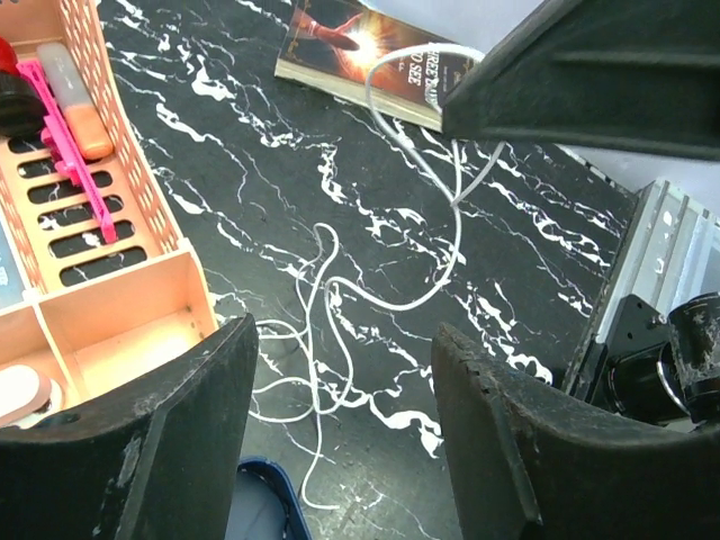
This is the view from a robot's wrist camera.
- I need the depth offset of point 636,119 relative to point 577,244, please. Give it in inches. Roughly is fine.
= -14
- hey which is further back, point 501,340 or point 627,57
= point 501,340
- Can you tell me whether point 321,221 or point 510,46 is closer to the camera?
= point 510,46
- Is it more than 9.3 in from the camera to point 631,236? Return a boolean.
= true
